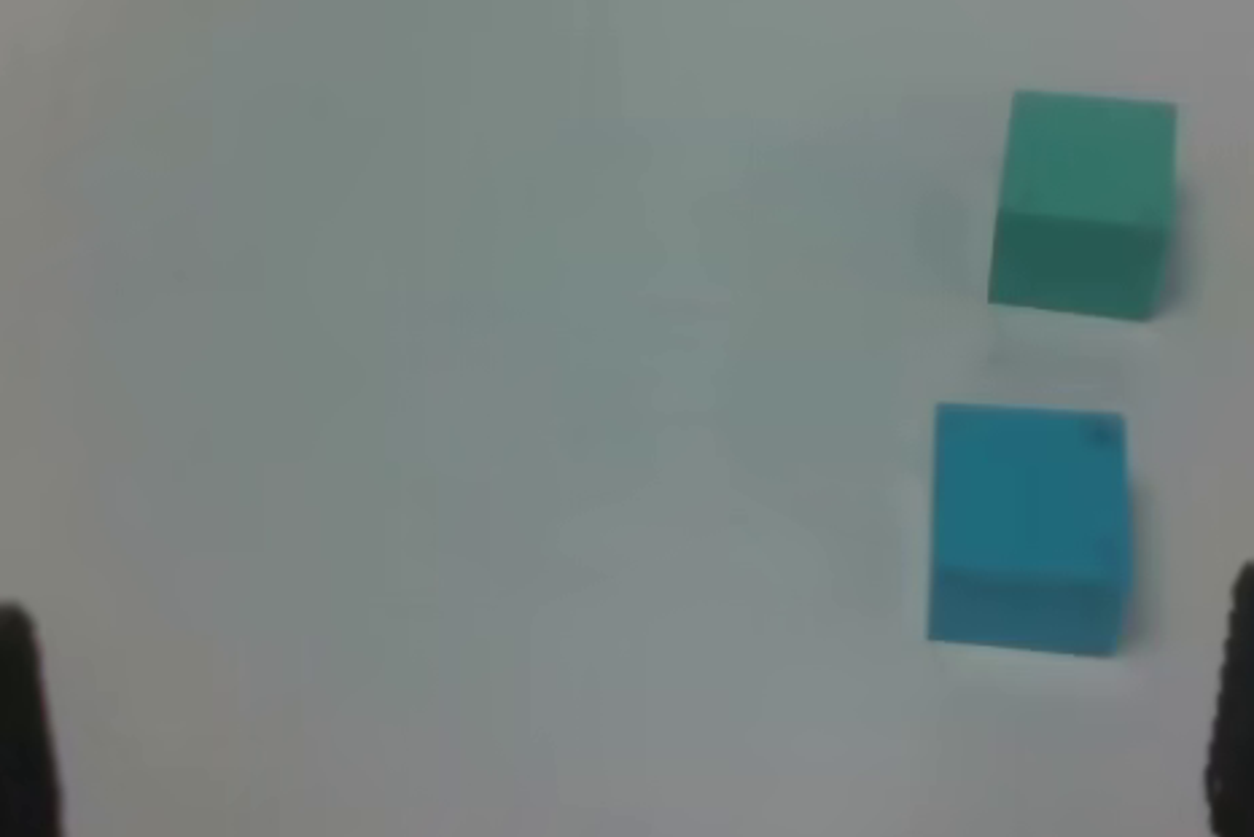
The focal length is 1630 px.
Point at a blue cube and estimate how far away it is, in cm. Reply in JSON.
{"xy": [1031, 483], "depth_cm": 35.3}
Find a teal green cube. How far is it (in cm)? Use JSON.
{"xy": [1091, 160], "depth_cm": 40.0}
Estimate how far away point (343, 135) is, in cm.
49.2
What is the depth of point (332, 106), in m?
0.500
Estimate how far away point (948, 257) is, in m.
0.436
